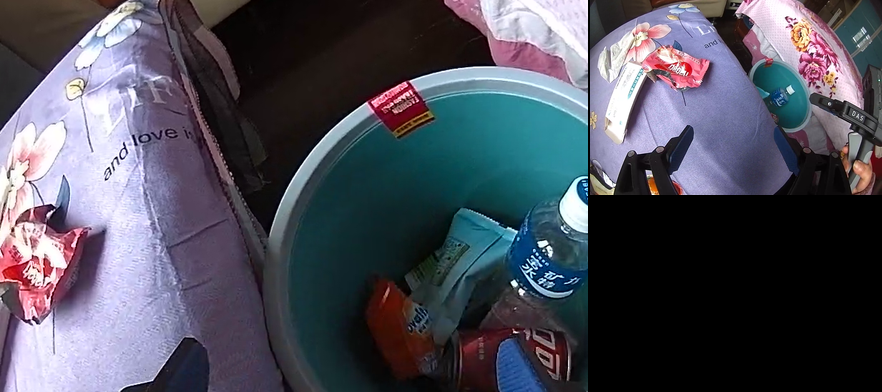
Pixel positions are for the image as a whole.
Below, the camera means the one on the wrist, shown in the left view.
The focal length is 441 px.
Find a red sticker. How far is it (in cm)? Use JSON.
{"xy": [400, 108], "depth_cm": 27.7}
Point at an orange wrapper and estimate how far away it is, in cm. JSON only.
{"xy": [397, 333], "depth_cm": 32.1}
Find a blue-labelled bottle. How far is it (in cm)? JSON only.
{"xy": [558, 254], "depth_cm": 26.7}
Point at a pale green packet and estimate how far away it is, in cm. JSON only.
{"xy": [450, 269], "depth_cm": 34.8}
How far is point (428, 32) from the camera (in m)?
0.897
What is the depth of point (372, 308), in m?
0.332
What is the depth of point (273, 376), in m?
0.211
